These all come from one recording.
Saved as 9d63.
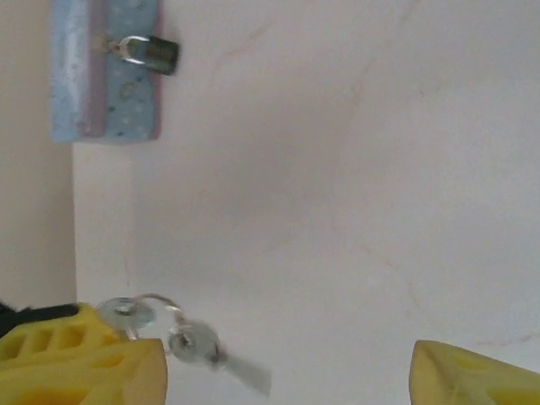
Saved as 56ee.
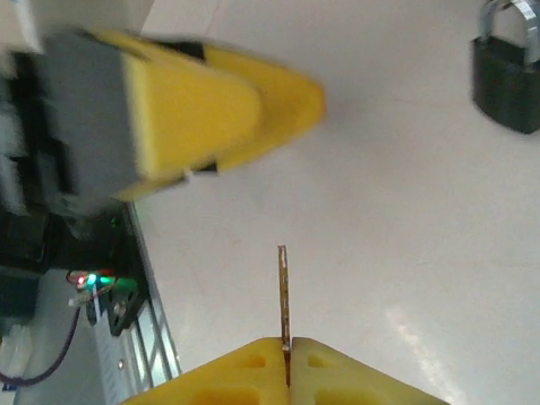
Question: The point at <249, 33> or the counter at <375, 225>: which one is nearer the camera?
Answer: The counter at <375, 225>

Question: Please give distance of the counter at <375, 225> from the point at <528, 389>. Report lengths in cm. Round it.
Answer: 9 cm

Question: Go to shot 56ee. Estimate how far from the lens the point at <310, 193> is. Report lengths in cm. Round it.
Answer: 26 cm

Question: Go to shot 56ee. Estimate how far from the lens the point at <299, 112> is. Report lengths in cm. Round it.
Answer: 18 cm

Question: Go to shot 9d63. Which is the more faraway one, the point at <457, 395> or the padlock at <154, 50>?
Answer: The padlock at <154, 50>

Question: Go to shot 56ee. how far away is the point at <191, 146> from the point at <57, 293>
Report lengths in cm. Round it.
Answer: 60 cm

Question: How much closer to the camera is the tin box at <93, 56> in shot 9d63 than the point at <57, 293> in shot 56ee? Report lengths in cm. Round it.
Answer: 23 cm

